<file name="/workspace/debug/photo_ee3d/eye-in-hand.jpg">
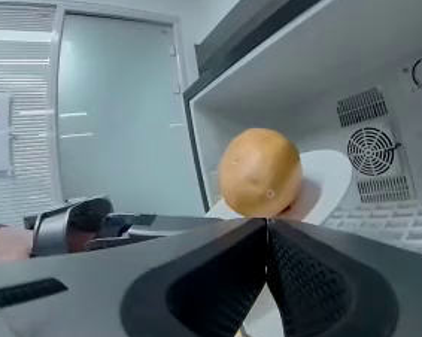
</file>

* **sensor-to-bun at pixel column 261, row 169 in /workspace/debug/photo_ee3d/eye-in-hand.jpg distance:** 6 inches.
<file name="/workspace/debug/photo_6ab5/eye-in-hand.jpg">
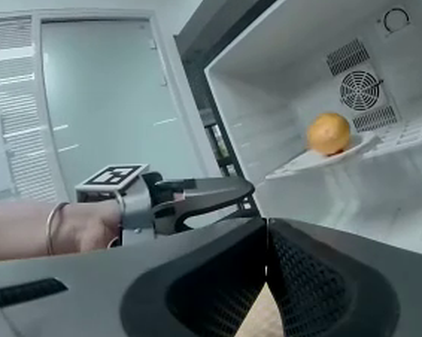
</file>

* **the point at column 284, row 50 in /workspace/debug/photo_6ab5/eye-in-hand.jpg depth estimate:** 15 inches.
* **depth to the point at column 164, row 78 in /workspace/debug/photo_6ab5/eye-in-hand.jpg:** 71 inches.
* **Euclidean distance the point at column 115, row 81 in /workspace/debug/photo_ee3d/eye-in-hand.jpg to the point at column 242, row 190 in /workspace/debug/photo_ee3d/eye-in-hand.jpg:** 68 inches.
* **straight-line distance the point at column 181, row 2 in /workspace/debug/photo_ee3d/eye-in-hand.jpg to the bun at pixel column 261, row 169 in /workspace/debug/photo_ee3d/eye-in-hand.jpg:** 87 inches.
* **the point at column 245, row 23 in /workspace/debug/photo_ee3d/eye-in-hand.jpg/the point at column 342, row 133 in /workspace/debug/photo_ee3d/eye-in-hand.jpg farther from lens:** The point at column 245, row 23 in /workspace/debug/photo_ee3d/eye-in-hand.jpg.
